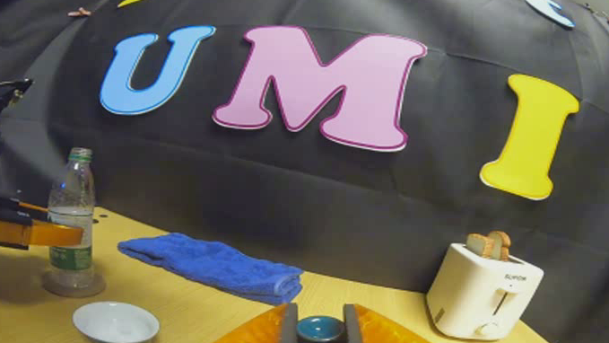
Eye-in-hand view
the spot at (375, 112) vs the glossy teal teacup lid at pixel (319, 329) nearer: the glossy teal teacup lid at pixel (319, 329)
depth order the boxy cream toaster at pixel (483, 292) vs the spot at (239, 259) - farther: the spot at (239, 259)
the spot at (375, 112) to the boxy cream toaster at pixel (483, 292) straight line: 40.9 cm
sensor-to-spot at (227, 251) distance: 57.8 cm
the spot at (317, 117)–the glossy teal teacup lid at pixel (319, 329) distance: 49.7 cm
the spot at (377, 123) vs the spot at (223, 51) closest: the spot at (377, 123)
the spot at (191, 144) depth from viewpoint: 62.9 cm
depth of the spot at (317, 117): 56.4 cm
